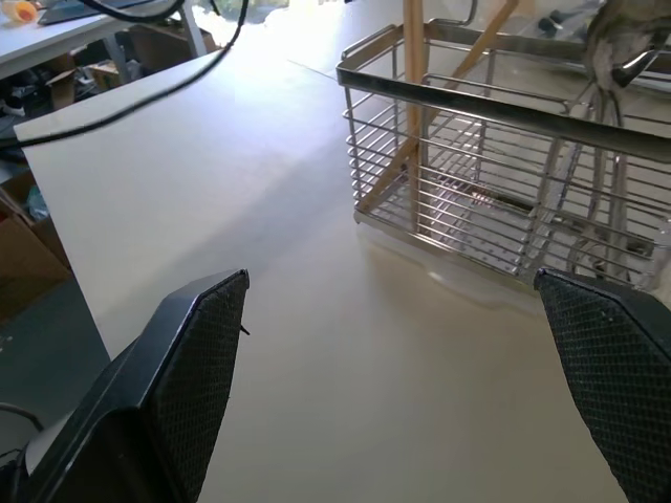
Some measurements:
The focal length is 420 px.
I'd like the distance from the camera to the point at (399, 25).
Somewhere near 29.6 centimeters.
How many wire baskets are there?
one
hey which is further back, the point at (257, 216) or the metal spoon @ (620, 47)
The point at (257, 216) lies farther out.
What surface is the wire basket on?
It is on a plain, smooth white tabletop.
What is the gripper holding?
nothing
camera to the point at (410, 156) distance pls
31.4 centimeters, roughly.
What's the range from the camera to the point at (138, 268)?
Its depth is about 36.2 centimeters.
